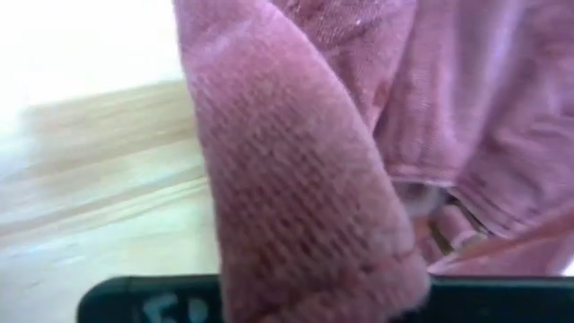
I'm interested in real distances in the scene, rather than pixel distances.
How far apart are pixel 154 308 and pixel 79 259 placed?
136 mm

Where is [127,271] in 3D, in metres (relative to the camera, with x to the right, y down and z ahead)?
(-0.086, 0.057, 0.153)

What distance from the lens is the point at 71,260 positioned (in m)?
0.138

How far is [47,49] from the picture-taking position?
93 mm

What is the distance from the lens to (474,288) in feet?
0.124

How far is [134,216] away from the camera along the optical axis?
5.44 inches

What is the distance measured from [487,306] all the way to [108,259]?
0.162m

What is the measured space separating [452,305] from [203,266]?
0.522ft

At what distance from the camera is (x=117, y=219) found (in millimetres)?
136

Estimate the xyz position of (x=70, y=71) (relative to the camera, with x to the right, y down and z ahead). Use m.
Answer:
(-0.075, -0.032, 0.099)

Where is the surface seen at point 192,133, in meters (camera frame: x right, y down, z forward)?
(-0.042, -0.014, 0.126)

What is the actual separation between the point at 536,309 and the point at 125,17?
0.413 feet

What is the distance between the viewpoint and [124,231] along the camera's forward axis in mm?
140

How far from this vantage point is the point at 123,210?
134 millimetres

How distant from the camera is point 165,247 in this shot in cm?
15.5

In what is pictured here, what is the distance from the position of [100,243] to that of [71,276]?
0.98 inches

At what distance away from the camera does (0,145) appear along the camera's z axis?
0.337 ft
